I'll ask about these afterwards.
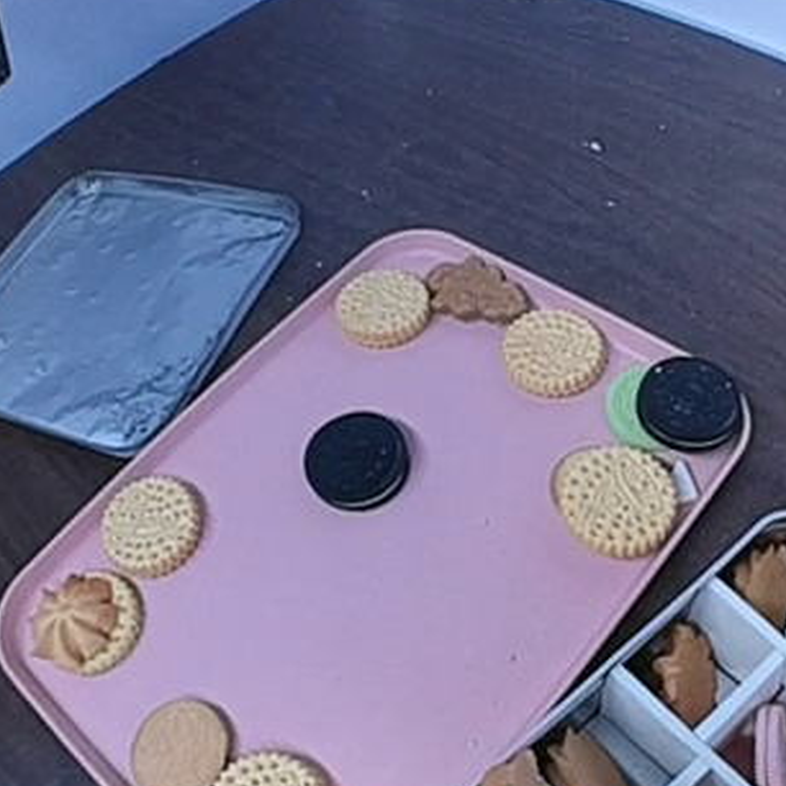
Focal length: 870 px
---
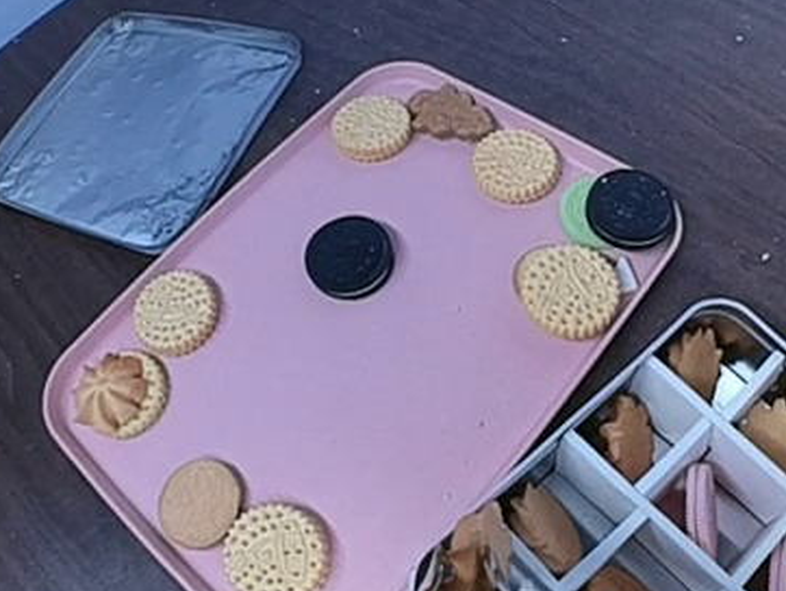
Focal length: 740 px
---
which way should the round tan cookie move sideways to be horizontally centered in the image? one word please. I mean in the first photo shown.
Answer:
Left
